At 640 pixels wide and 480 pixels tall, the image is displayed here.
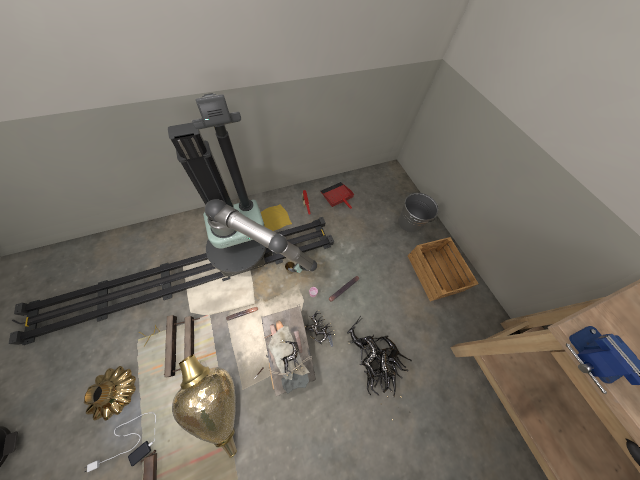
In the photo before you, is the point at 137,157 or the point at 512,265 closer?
the point at 137,157

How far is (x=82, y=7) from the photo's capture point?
3.118 ft

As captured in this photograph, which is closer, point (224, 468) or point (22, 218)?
point (224, 468)

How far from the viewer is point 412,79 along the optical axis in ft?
5.90

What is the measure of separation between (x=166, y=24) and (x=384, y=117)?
5.088 feet

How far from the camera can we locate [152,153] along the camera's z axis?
1.55m

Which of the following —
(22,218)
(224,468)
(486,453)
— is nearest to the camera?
(224,468)

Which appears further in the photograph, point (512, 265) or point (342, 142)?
point (342, 142)

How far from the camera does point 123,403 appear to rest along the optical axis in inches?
55.36

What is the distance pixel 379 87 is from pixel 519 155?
3.372 ft

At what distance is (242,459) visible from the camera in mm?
1347

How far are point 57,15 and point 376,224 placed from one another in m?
2.10

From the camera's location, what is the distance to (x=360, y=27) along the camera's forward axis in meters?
1.37

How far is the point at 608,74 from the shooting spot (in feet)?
3.41

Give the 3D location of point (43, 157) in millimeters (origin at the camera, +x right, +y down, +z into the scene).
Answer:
(-1552, -463, 1343)

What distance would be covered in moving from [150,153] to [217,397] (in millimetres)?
1518

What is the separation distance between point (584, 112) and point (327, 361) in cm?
192.9

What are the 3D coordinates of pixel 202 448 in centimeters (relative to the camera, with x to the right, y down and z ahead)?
(-66.6, 118.1, 135.5)

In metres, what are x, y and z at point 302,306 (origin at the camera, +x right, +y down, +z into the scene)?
(-0.130, 0.492, 1.771)

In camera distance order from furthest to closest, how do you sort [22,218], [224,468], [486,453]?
[22,218]
[486,453]
[224,468]

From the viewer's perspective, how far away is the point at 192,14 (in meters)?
1.08

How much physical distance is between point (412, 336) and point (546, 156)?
136.1 centimetres

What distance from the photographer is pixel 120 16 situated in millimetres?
1006
